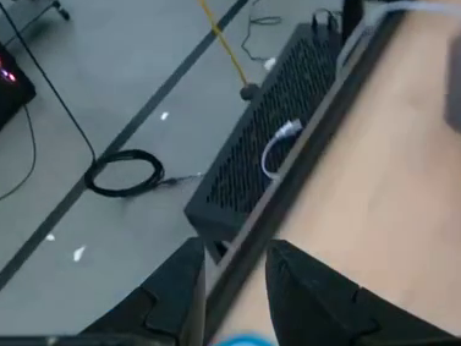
For the next grasp on the blue tape roll, shift left or shift right? Tell me briefly.

From what I can see, right.

In the end effector's frame, what's the up/down move from the current aim to the blue tape roll, in centimeters? Tell me briefly.

Looks like 15.6 centimetres down.

